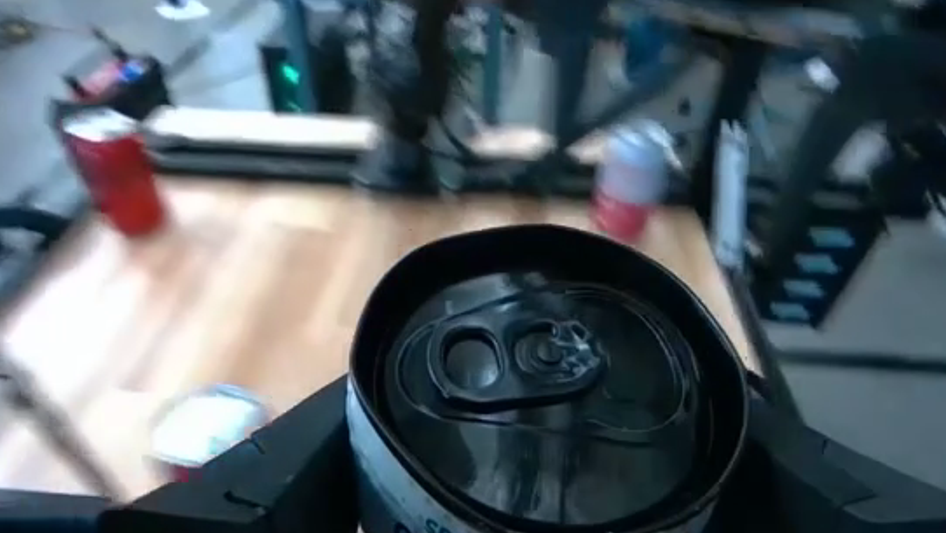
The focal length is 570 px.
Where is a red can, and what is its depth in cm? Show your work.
Position in the image: (102, 133)
Endpoints: (86, 182), (148, 161)
Size in the image = sqrt((148 - 86)^2 + (182 - 161)^2) = 65 px
True size ≈ 6.4 cm
Depth = focal length * true size / size in the image = 570 * 6.4 / 65 = 56.1 cm
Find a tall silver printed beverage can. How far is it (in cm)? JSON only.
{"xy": [531, 511], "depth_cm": 7.0}
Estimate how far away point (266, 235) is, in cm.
65.1
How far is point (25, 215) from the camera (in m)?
0.60
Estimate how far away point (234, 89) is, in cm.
299.1
